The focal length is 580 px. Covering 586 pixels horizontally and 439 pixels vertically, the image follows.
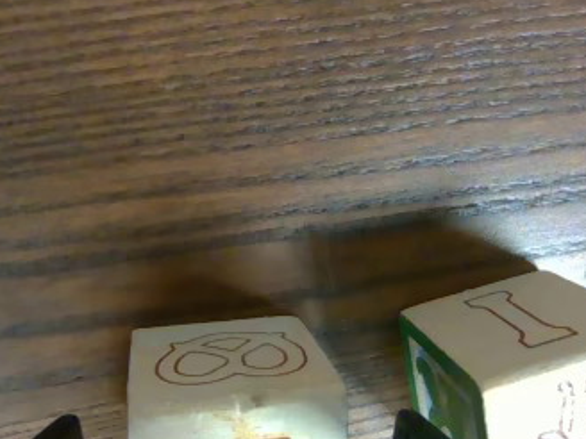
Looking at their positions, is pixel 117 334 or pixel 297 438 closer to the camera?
pixel 297 438

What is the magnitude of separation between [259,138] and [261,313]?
32 mm

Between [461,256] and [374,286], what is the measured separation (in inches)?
0.71

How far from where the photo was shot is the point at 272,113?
0.10 m

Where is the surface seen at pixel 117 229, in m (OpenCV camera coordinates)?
(-0.031, 0.002, 0.099)

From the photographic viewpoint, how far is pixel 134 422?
7.5 centimetres

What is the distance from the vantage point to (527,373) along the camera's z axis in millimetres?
87

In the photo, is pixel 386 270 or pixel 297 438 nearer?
pixel 297 438

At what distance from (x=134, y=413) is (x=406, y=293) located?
0.06 m

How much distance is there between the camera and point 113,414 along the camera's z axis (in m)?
0.10

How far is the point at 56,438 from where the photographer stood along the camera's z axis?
0.08 metres

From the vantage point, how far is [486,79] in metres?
0.11

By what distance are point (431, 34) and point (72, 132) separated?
2.52 inches

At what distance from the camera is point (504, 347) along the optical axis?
0.309 ft

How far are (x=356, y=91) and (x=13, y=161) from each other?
0.196 feet

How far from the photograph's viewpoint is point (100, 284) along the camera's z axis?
0.328 ft

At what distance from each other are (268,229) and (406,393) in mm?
45

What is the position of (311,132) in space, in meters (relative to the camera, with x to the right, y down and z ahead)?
(0.003, -0.015, 0.104)

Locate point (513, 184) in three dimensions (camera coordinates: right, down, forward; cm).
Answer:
(4.2, -0.7, 11.5)

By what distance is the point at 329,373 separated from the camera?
0.273ft
